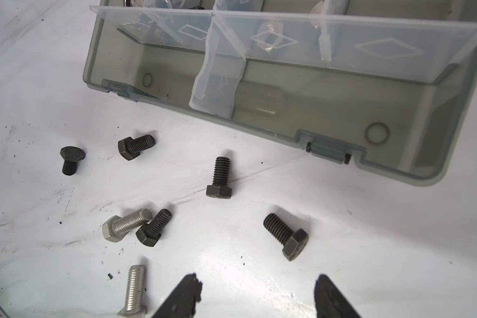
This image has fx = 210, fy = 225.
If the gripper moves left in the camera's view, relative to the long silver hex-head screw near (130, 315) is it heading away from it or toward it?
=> toward it
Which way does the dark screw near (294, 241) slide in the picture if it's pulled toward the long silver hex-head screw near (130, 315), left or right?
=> left
